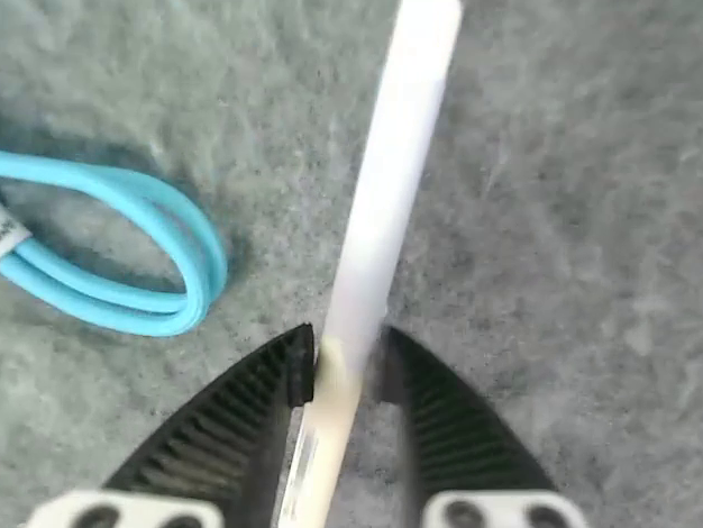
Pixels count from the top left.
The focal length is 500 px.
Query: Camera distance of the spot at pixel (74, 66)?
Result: 12.2cm.
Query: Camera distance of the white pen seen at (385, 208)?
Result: 11.9cm.
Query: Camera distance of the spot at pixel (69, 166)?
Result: 11.7cm.
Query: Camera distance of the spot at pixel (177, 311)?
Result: 13.1cm.
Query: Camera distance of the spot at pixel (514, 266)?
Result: 13.9cm.
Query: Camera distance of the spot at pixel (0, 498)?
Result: 15.4cm.
